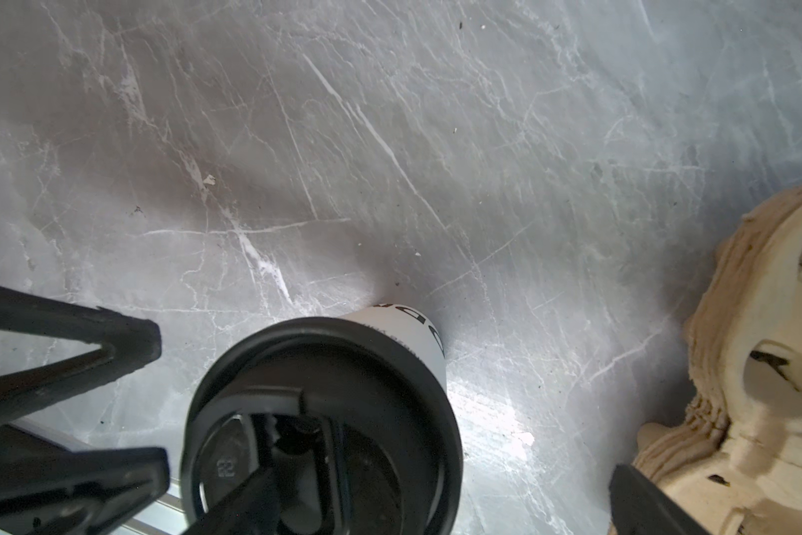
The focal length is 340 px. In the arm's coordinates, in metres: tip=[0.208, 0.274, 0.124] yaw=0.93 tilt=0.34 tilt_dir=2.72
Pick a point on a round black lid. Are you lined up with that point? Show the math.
Round black lid: pixel (380, 393)
Spot straight below the gripper: (448, 473)
Error right in the image ≈ -0.019 m
Error up in the image ≈ 0.023 m
Image right, in the arm's axes = (cos(yaw), sin(yaw)) = (cos(0.93), sin(0.93)) = (0.598, 0.802)
Image up, in the arm's axes = (-sin(yaw), cos(yaw)) = (-0.802, 0.598)
Move = error right · image right + error up · image up = -0.019 · (0.598, 0.802) + 0.023 · (-0.802, 0.598) = (-0.030, -0.001) m
New position = tip + move = (0.208, 0.274) + (-0.030, -0.001) = (0.178, 0.273) m
Distance to move = √((-0.030)² + (-0.001)²) = 0.030 m
Lined up (within 0.02 m)? 0.030 ≥ 0.02, so no
